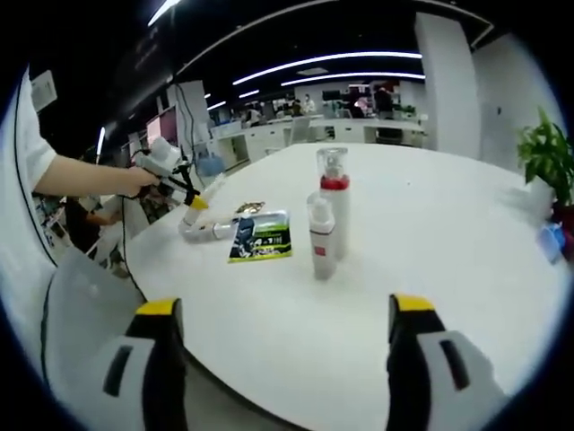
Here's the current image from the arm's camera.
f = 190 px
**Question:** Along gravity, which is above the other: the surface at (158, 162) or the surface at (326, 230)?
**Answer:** It's the surface at (158, 162).

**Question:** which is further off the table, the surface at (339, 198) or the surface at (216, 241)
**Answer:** The surface at (339, 198) is higher.

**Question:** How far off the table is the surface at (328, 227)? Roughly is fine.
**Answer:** It's 9cm up.

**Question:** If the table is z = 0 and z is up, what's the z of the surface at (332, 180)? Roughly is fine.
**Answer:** It's 13cm up.

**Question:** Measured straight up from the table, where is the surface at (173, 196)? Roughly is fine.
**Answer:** It's 11cm up.

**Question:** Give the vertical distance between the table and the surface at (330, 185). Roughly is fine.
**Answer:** Its height is 12cm.

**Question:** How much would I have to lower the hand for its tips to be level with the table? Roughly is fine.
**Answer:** The tips are 10cm up.

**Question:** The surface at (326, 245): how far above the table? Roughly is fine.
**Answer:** Its height is 6cm.

